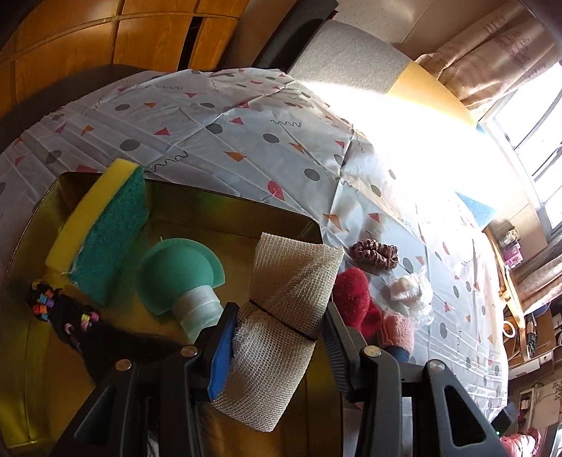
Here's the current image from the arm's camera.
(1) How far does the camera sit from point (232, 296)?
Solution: 20.2 centimeters
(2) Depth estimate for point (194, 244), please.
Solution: 18.3 centimeters
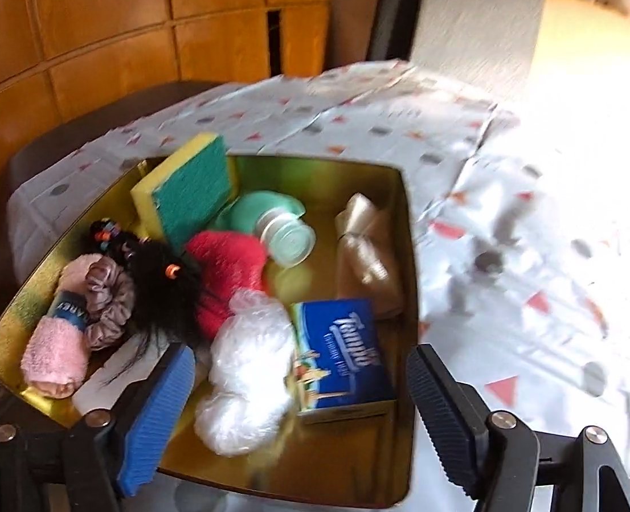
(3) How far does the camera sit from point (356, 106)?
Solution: 56.3 centimeters
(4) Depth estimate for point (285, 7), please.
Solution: 107.1 centimeters
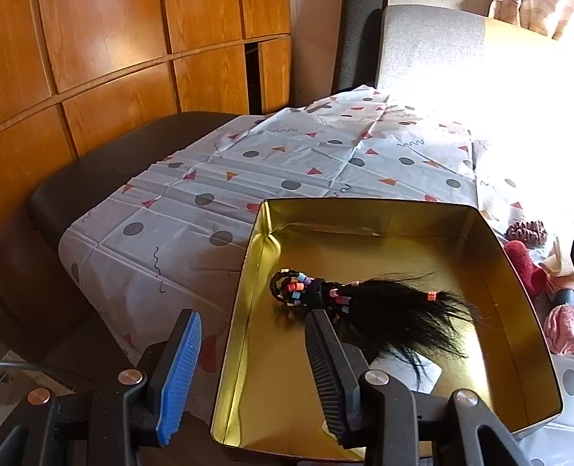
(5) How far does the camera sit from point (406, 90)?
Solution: 98.8 centimeters
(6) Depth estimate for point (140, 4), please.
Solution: 64.6 centimeters
